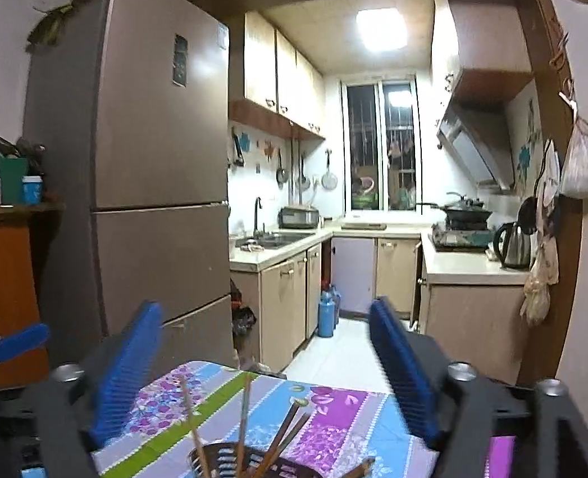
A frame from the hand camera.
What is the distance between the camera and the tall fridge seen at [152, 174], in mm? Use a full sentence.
From where the picture was taken, the tall fridge seen at [152, 174] is about 895 millimetres away.
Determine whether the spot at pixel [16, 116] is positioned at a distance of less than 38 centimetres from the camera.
No
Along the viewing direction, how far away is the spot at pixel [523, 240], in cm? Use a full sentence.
Along the camera's viewing axis, the spot at pixel [523, 240] is 134 centimetres out.
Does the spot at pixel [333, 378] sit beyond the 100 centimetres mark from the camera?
Yes
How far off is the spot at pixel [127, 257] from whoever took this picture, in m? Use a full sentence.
The spot at pixel [127, 257] is at a depth of 0.84 metres.
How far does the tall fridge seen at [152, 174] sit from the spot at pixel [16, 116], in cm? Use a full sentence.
The distance separating the spot at pixel [16, 116] and the tall fridge seen at [152, 174] is roughly 70 centimetres.
